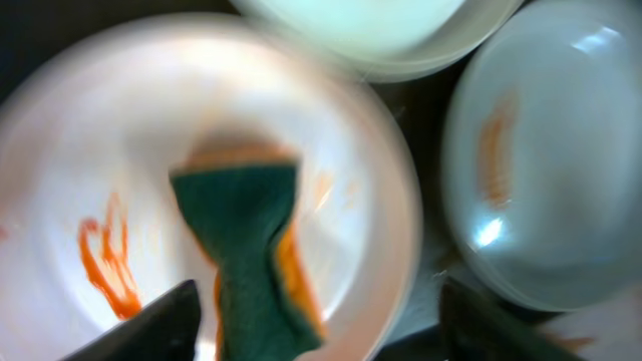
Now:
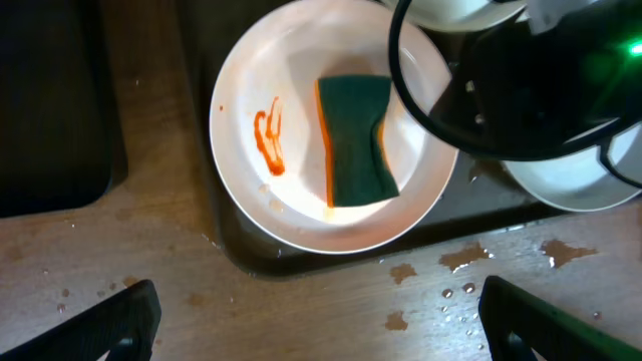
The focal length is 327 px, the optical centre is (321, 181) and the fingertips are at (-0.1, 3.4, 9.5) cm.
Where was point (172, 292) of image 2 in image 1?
out of view
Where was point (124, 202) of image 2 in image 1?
out of view
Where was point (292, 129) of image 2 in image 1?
[149, 242]
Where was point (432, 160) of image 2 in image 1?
[379, 263]
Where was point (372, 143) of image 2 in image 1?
[270, 268]
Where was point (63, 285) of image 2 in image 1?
out of view
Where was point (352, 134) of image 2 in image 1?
[233, 263]
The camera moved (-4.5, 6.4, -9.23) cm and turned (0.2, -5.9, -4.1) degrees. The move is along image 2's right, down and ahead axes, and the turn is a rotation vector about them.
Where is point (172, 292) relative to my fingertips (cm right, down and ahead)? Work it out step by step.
Match in image 1: out of view, so can't triangulate
Estimated depth ≈ 25.0 cm
Right of the camera ≈ -11.5 cm
Down from the camera ≈ 8.6 cm
Offset = (right, down, depth) − fingertips = (-11.5, 8.6, 25.0) − (-0.1, 3.4, 9.5) = (-11.4, 5.2, 15.5) cm
If I closed now, would that point be between the fingertips? no
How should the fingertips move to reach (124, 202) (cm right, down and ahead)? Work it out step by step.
Match in image 1: out of view, so can't triangulate
Estimated depth ≈ 24.0 cm
Right of the camera = (x − centre x) × depth / focal length = (124 − 321) × 24.0 / 327 = -14.5 cm
Down from the camera = (y − centre y) × depth / focal length = (202 − 181) × 24.0 / 327 = 1.5 cm
Offset = (right, down, depth) − fingertips = (-14.5, 1.5, 24.0) − (-0.1, 3.4, 9.5) = (-14.4, -1.9, 14.5) cm
If I closed now, would that point be between the fingertips? no
